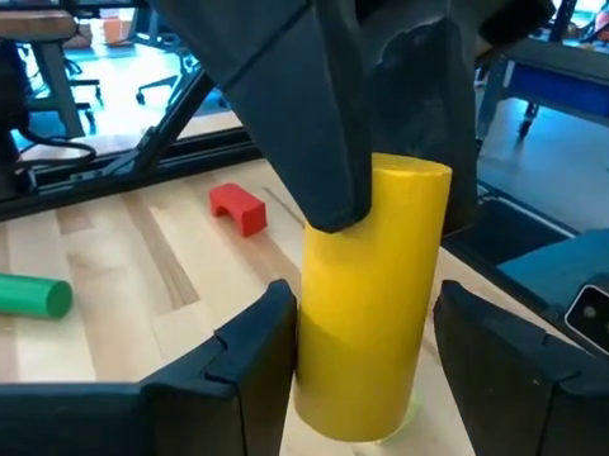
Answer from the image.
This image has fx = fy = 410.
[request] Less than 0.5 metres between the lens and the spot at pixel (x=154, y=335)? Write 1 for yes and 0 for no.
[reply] 1
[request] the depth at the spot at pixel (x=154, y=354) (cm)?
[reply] About 30.3 centimetres.
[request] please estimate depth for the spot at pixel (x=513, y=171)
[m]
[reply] About 2.310 metres.
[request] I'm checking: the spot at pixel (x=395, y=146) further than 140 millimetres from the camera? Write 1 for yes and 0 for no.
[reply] 0
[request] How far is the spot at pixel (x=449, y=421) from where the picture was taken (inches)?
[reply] About 10.2 inches.
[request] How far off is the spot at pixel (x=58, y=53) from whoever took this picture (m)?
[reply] About 1.453 metres.
